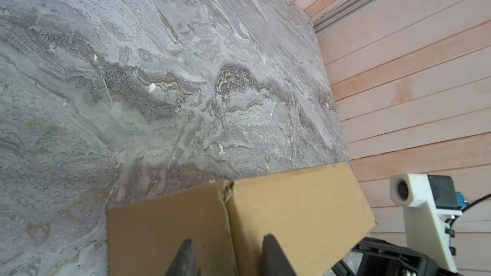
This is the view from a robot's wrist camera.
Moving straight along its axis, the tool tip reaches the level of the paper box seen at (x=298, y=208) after 0.024 metres.
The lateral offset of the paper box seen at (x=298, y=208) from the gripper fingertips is 0.036 metres right.
